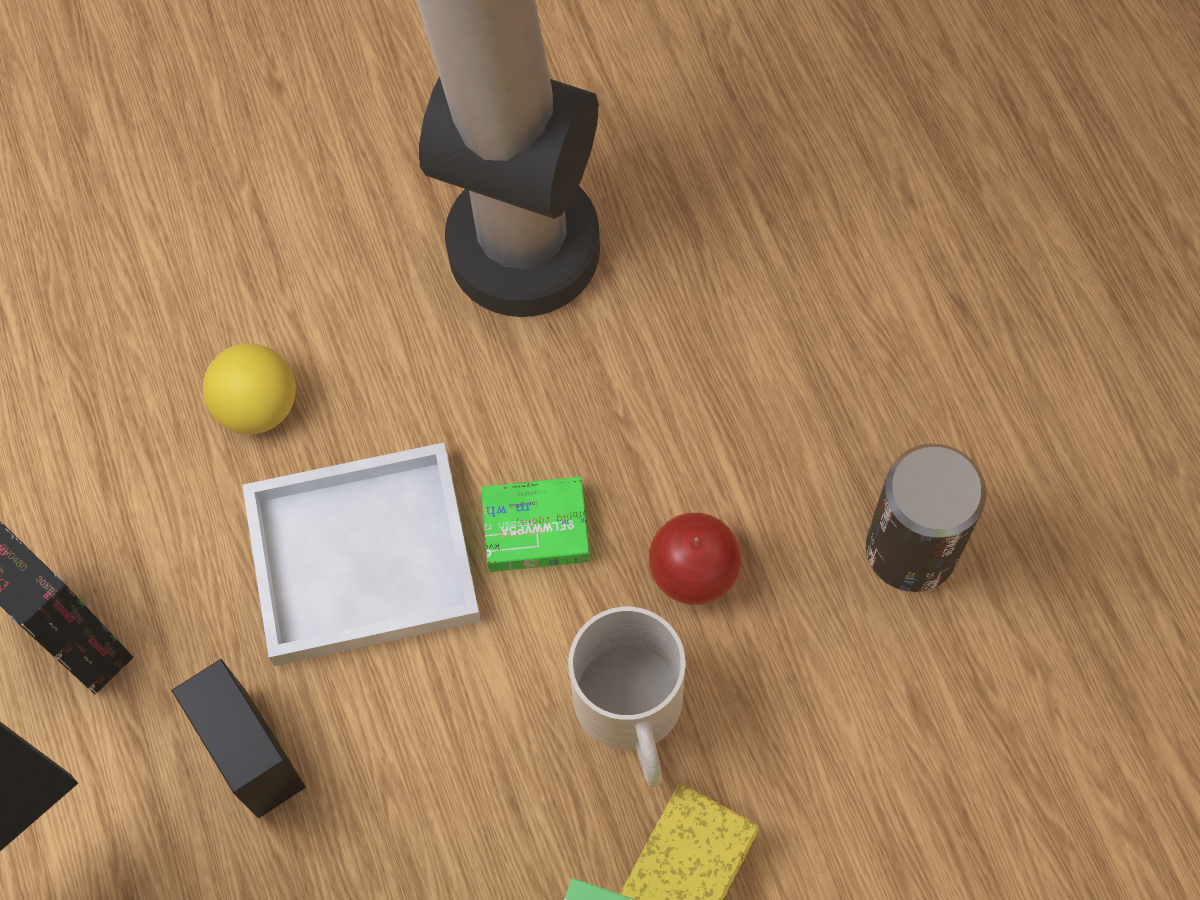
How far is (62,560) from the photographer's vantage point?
130.0cm

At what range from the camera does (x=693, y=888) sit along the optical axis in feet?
3.839

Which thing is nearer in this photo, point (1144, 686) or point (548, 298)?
point (1144, 686)

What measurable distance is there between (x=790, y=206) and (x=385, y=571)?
0.424 metres

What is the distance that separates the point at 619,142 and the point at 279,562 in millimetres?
428

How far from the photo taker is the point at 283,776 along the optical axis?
46.51 inches

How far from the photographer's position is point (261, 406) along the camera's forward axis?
50.60 inches

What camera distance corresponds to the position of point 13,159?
143.2 centimetres

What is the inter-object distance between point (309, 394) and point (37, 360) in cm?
21.1

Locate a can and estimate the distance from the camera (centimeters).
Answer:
[924, 517], 116.7 centimeters

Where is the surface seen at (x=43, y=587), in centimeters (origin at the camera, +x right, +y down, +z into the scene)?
(-34.7, 8.6, 111.9)

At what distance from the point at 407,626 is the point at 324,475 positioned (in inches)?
5.16

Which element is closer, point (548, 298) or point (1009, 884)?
point (1009, 884)

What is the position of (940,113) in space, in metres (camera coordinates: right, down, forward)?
(0.271, -0.267, 1.429)

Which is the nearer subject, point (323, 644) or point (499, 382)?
point (323, 644)

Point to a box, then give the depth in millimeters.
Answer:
(238, 739), 1162 millimeters

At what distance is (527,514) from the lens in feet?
4.211

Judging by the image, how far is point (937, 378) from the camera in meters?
1.339

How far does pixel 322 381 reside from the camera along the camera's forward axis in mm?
1350
